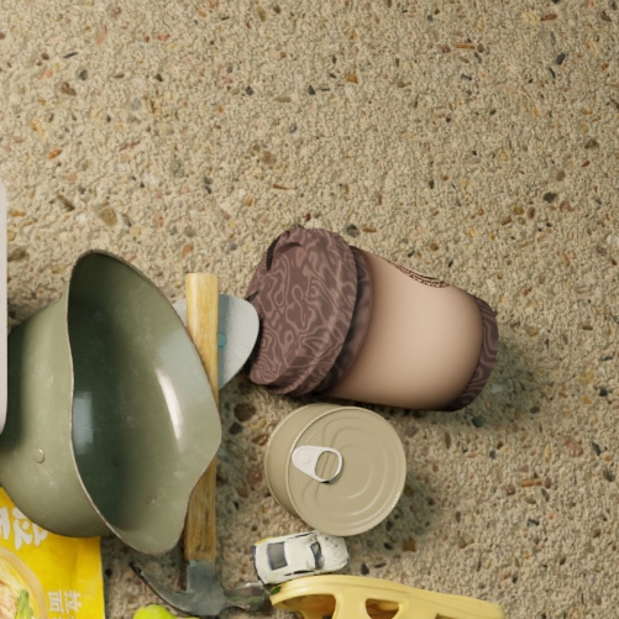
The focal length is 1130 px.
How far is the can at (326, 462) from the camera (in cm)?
113.9
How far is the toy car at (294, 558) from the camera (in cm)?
114.9
